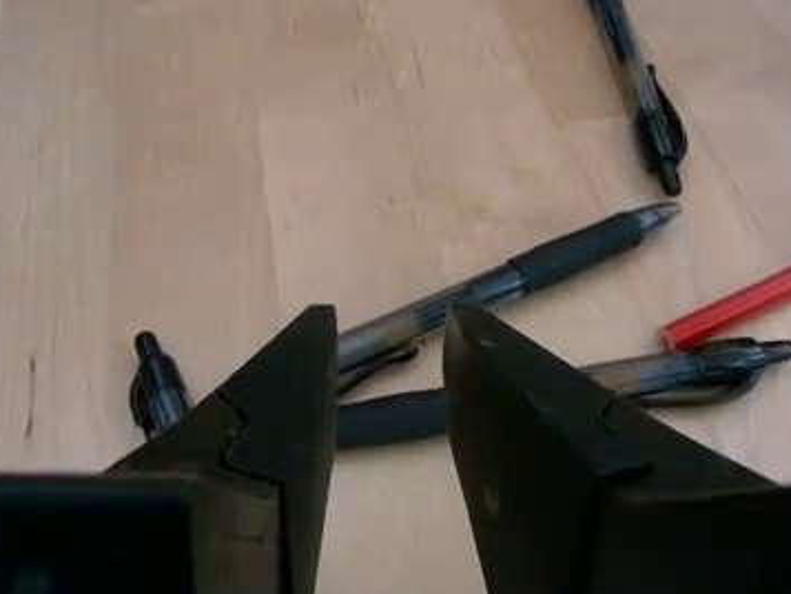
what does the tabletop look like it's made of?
Light-colored wood
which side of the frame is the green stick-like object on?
Right side, but it's red
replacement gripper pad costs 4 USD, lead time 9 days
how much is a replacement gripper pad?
4 USD
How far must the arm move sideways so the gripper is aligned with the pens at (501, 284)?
1.4 inches to the right to line up with the pens at (501, 284).
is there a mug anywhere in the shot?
No, there's no mug in view.
